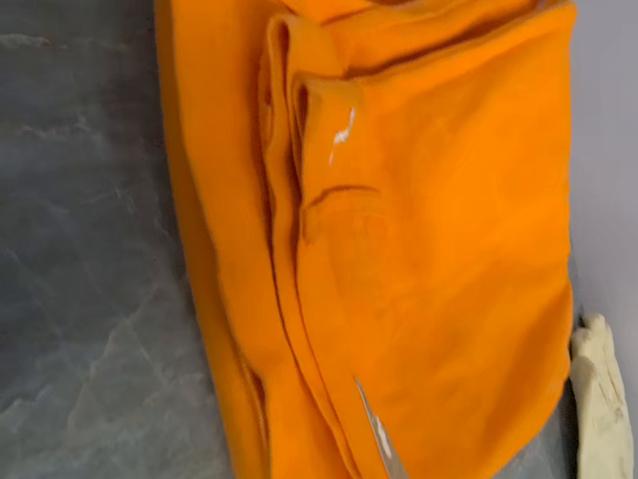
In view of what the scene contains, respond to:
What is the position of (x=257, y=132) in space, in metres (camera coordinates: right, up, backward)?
(-0.021, 0.036, -0.171)

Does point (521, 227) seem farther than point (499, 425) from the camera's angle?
Yes

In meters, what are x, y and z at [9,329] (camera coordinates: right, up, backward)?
(-0.091, -0.026, -0.141)

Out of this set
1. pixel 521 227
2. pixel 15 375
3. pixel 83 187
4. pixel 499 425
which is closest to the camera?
pixel 15 375

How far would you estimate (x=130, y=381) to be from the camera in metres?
0.157

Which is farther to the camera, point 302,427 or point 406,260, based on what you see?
point 406,260

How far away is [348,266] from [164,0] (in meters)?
0.107

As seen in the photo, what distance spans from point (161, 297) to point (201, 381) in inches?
1.31

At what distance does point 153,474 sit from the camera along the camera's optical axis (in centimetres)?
15.4

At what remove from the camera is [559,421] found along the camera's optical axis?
0.346m

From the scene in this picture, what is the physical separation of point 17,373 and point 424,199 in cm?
16.6

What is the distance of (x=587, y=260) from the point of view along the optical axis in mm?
442

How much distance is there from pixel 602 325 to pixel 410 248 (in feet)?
1.010

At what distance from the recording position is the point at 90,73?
0.170m

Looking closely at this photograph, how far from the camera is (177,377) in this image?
0.166 meters

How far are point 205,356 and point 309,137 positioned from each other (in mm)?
89

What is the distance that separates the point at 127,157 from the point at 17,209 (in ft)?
0.125

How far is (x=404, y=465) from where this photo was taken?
0.176 m

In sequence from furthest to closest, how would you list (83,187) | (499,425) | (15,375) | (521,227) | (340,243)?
(521,227) > (499,425) > (340,243) > (83,187) > (15,375)

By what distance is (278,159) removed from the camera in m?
0.167

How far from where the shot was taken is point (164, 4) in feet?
0.520

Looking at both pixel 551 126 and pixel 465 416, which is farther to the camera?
pixel 551 126

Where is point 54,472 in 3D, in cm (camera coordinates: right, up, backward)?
(-8.1, -6.8, -13.9)
